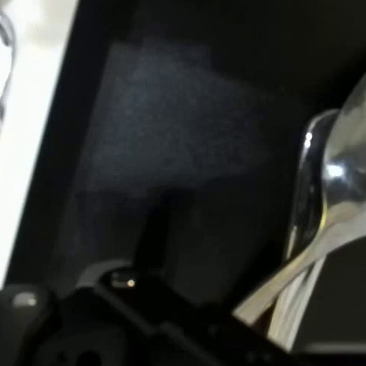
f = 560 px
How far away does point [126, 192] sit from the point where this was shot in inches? ~6.9 inches
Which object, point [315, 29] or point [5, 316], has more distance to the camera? point [315, 29]
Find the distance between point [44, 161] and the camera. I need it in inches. ~6.8 inches
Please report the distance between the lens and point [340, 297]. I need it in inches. ~7.4 inches
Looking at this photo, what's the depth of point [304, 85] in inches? ~6.6 inches
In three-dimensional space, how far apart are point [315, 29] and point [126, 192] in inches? ~3.0 inches
